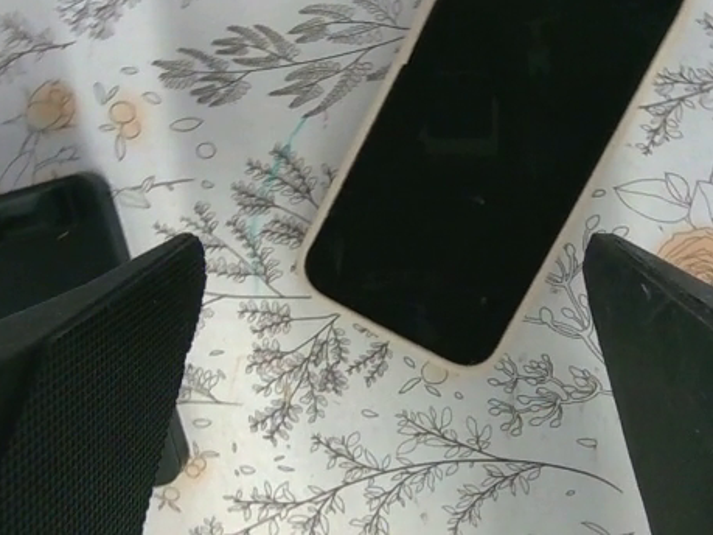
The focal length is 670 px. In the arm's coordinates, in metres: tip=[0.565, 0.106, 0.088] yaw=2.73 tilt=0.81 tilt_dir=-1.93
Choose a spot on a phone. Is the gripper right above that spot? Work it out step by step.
Phone: pixel (546, 20)
Going straight down, the gripper lands at: (410, 210)
Error right in the picture ≈ 0.043 m
Error up in the picture ≈ 0.061 m
Picture right, in the arm's axes = (cos(yaw), sin(yaw)) = (cos(2.73), sin(2.73)) = (-0.916, 0.400)
Picture up, in the arm's axes = (-sin(yaw), cos(yaw)) = (-0.400, -0.916)
Move = error right · picture right + error up · picture up = 0.043 · (-0.916, 0.400) + 0.061 · (-0.400, -0.916) = (-0.064, -0.039) m
Goal = tip + move = (0.565, 0.106) + (-0.064, -0.039) = (0.501, 0.067) m
Length of the move = √((-0.064)² + (-0.039)²) = 0.075 m
Lined up (within 0.02 m)? 0.075 ≥ 0.02, so no
